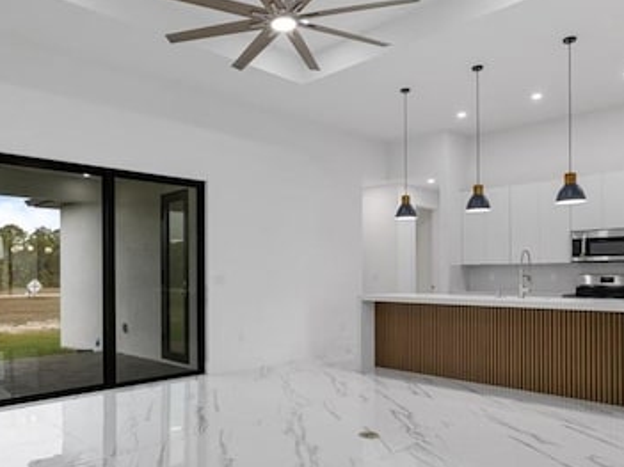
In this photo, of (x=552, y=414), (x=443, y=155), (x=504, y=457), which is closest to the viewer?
(x=504, y=457)

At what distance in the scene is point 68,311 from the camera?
16.5ft

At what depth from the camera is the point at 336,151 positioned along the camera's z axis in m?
7.73

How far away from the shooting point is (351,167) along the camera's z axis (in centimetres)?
793

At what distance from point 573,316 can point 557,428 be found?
1321 mm

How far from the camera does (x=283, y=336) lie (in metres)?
6.78

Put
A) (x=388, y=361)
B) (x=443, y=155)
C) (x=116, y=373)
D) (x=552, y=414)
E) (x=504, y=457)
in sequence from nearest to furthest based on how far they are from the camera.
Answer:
(x=504, y=457) < (x=552, y=414) < (x=116, y=373) < (x=388, y=361) < (x=443, y=155)

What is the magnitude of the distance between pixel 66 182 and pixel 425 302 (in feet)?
12.7

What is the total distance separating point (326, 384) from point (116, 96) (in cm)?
360

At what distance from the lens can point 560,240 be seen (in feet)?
23.4

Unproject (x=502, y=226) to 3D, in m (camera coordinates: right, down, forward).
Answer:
(2.54, -0.07, 7.60)

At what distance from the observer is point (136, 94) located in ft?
18.1

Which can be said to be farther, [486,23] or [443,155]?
[443,155]

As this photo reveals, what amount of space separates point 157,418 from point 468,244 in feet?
17.2

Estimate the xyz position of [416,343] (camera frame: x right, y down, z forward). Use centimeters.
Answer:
(115, 124, 608)

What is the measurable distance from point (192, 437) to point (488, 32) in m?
4.00

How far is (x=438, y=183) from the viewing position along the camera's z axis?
787 centimetres

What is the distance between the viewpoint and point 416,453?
3.37 meters

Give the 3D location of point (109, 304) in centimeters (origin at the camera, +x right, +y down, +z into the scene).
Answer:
(-202, 71, 518)

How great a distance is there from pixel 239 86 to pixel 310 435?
3851mm

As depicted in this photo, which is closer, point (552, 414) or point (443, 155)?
point (552, 414)

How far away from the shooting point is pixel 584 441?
3.73 metres
